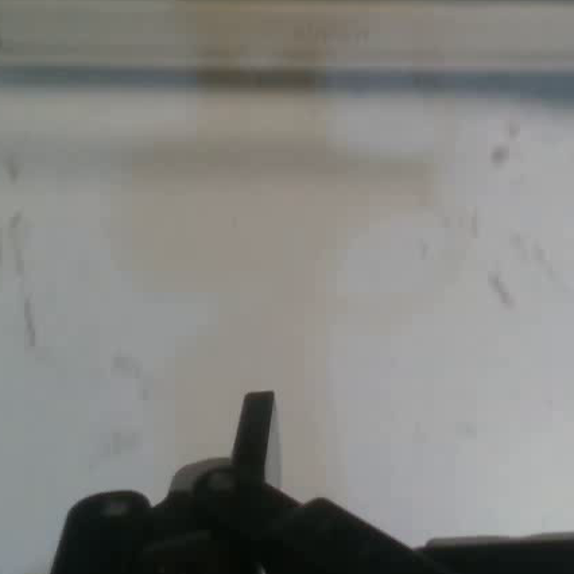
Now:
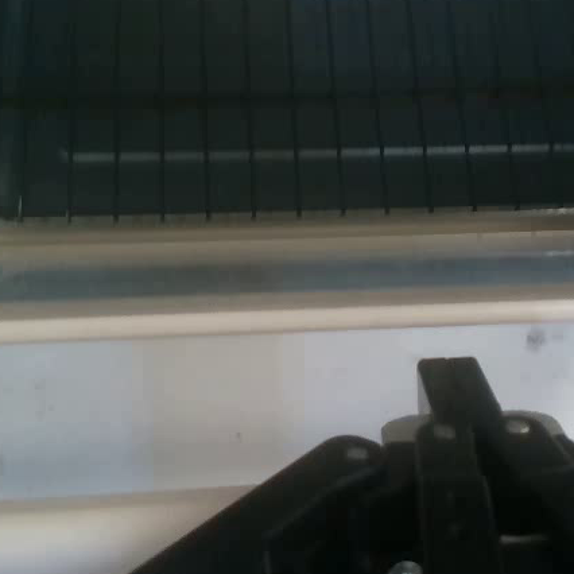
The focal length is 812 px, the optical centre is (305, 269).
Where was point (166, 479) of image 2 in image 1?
[166, 252]
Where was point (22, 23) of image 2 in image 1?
out of view
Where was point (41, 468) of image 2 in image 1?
[59, 237]
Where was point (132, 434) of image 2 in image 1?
[139, 216]
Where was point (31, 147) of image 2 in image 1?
out of view
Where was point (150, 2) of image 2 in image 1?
out of view
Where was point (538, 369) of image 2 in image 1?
[497, 183]
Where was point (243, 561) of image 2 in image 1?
on the gripper
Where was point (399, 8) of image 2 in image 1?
out of view
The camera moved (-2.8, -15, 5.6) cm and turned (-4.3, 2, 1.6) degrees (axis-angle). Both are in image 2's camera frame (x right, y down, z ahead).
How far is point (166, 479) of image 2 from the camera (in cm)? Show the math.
Same point in image 1: (166, 252)
Lens distortion: small
Corrected for the turn = (166, 252) rotated by (4.3, -2, -1.6) degrees = (135, 195)
Parallax in y = 195 - 479 = -284 px
Pixels from centre = 195 - 269 = -74 px
Depth = (focal length * move down - pixels from centre * move ahead) / parallax = (812 * (-15) - (-74) * 5.6) / (-284) = (-12180 - (-414.4)) / (-284) = -11765.6 / (-284) = 41.4 cm
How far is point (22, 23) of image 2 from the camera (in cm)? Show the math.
Same point in image 1: out of view, so can't triangulate
Depth: about 47.1 cm
